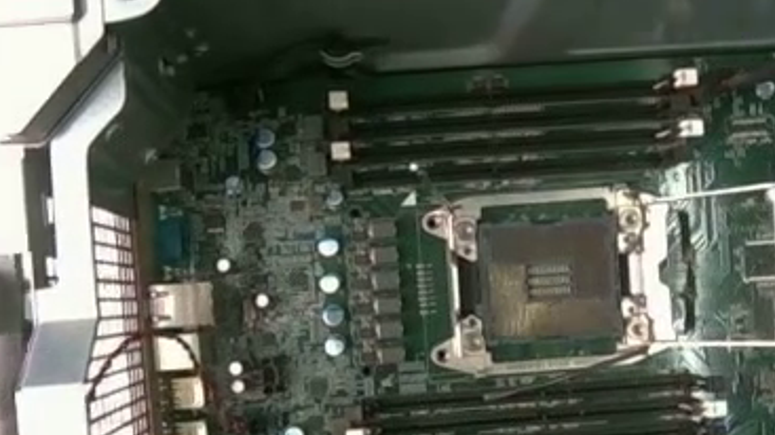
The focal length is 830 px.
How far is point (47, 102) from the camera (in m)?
0.204
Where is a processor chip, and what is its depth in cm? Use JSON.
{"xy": [547, 275], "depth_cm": 35.1}
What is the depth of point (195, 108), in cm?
34.8
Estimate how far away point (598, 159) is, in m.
0.350
